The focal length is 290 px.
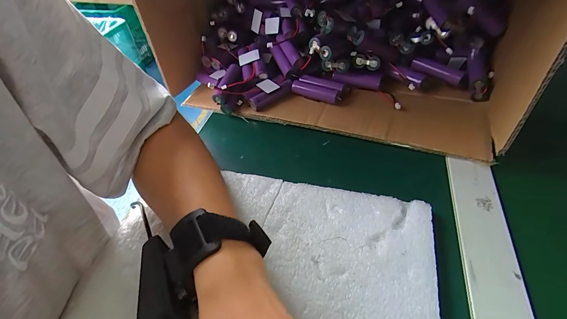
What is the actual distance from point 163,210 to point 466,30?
0.407 metres

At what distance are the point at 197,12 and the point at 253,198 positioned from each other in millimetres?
333

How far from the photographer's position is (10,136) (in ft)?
0.560

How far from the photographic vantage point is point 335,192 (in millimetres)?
282

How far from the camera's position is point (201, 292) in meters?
0.169

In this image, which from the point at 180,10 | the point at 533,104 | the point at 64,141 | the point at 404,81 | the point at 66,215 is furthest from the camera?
the point at 180,10

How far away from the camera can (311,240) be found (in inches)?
9.77

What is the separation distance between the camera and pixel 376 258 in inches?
9.09

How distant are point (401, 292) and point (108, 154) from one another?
24.8 cm

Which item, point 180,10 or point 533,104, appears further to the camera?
point 180,10

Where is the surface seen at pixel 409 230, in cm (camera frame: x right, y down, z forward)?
(10.7, 6.1, 24.4)

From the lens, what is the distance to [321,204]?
272 mm

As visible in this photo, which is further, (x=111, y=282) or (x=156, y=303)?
(x=111, y=282)

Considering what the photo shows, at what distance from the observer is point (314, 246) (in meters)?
0.244

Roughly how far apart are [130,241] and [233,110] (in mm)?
210

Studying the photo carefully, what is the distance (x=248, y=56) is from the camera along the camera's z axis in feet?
1.352

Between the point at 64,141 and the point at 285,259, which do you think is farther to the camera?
the point at 285,259

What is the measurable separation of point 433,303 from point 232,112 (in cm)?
31.0

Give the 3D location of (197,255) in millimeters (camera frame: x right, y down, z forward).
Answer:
(-55, 62, 185)

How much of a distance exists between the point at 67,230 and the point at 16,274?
0.051 meters

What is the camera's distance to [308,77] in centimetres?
39.7

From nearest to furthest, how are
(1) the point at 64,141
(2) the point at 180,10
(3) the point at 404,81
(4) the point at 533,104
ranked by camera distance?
(1) the point at 64,141
(4) the point at 533,104
(3) the point at 404,81
(2) the point at 180,10

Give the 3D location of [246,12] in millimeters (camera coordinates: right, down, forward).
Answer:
(-57, -228, 448)
